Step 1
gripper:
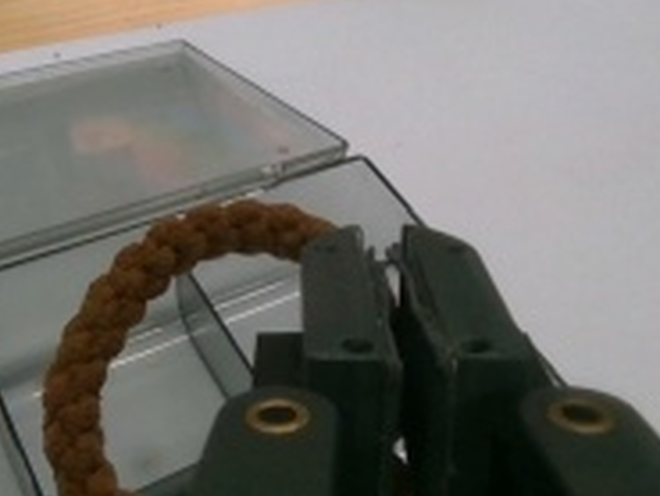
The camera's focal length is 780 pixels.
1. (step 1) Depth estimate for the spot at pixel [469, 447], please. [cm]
Roughly 7.9 centimetres
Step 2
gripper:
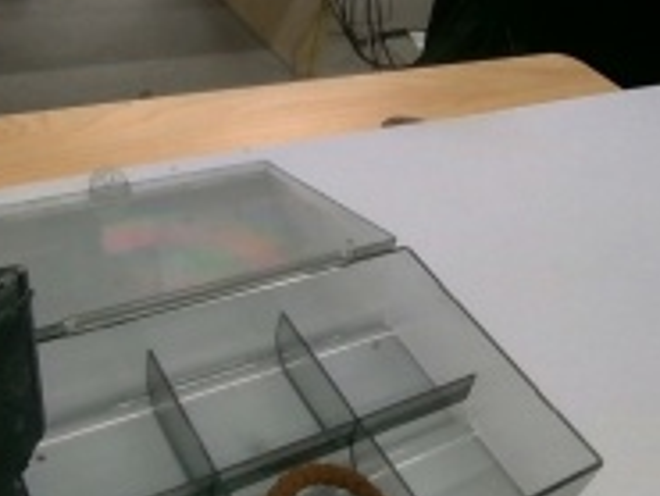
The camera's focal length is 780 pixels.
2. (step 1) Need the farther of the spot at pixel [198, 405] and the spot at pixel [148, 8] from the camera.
The spot at pixel [148, 8]
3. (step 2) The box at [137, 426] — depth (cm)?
Roughly 29.3 centimetres
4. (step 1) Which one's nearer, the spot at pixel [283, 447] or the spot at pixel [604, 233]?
The spot at pixel [283, 447]
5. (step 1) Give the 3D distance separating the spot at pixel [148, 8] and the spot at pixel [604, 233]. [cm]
Roughly 24.2 centimetres
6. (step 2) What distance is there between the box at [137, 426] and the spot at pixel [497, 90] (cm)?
Roughly 44.0 centimetres
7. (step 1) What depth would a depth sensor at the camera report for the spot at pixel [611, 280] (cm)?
Roughly 28.9 centimetres
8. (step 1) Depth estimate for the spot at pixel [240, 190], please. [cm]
Roughly 22.1 centimetres
